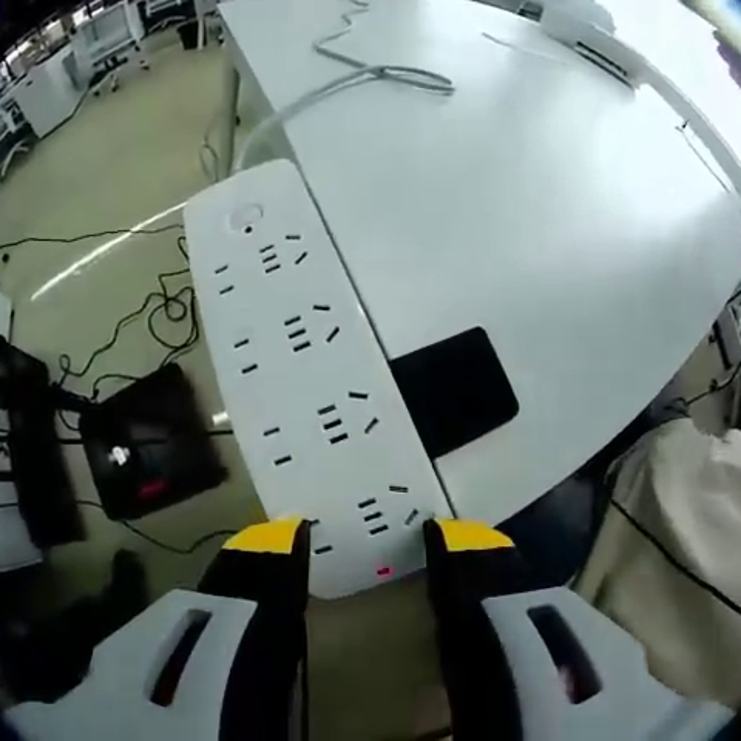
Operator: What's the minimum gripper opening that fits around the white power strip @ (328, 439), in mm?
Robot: 71 mm
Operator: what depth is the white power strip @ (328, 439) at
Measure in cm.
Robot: 12.9 cm
